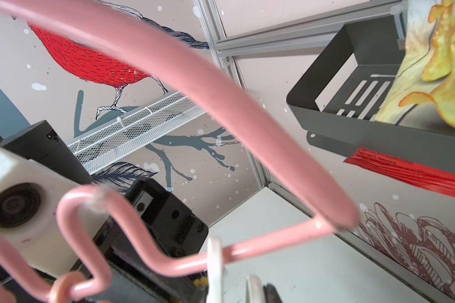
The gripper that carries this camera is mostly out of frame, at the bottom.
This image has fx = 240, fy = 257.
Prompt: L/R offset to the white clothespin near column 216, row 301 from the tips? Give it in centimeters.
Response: Left by 0.6 cm.

